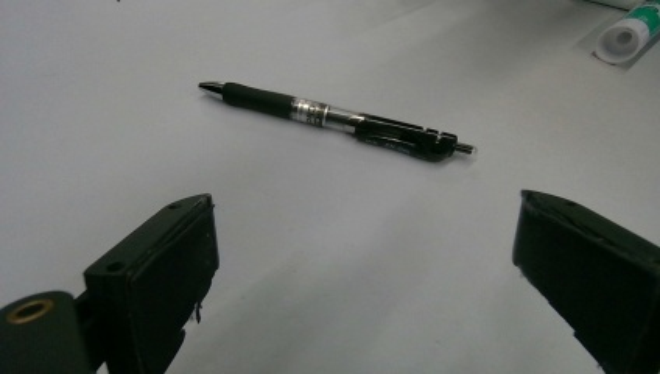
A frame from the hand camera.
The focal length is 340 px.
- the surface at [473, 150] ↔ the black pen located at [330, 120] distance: 7.5 cm.
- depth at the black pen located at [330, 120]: 17.6 cm.
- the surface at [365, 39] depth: 23.4 cm.
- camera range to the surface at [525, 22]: 26.3 cm.
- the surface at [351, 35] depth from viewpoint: 23.6 cm.
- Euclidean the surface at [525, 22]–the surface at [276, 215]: 25.4 cm.
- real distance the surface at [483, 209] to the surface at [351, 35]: 15.3 cm.
